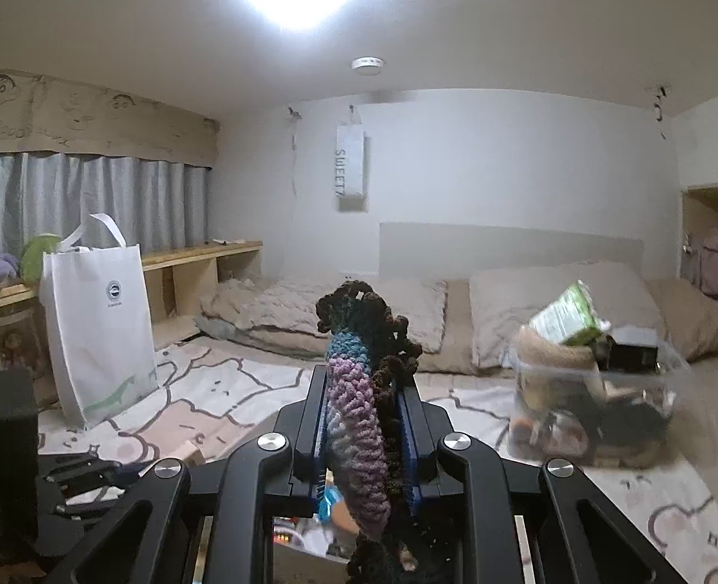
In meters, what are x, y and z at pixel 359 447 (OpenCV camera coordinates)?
(0.000, 0.043, 0.088)

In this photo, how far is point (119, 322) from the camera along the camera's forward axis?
0.61 m

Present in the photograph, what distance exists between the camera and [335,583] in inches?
10.27

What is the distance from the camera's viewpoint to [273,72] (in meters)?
1.04

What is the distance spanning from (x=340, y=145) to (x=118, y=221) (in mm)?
914

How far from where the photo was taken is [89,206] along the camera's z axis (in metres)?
0.92

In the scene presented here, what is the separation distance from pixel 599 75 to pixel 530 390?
1.14 metres

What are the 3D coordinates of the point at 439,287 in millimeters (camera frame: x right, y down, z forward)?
(294, -17, 1236)

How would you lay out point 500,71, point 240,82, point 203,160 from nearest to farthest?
1. point 500,71
2. point 240,82
3. point 203,160

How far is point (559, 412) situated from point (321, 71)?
1257 millimetres

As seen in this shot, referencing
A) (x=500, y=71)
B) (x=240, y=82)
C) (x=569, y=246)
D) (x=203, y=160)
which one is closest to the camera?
(x=500, y=71)

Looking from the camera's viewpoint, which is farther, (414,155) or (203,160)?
(203,160)

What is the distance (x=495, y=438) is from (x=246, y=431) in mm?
517

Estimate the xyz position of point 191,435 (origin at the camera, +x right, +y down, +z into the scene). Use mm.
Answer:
(-350, 300, 613)

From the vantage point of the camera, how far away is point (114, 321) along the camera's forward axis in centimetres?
59.5

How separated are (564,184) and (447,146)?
50.2 cm

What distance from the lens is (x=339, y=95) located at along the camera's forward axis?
1.29 metres

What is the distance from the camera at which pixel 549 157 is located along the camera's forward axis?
113.5cm

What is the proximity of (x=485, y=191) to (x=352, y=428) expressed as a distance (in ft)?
4.34

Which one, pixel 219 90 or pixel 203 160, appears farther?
pixel 203 160

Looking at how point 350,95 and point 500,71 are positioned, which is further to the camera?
point 350,95

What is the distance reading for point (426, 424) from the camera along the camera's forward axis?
85 mm

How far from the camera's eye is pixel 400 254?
4.509 ft
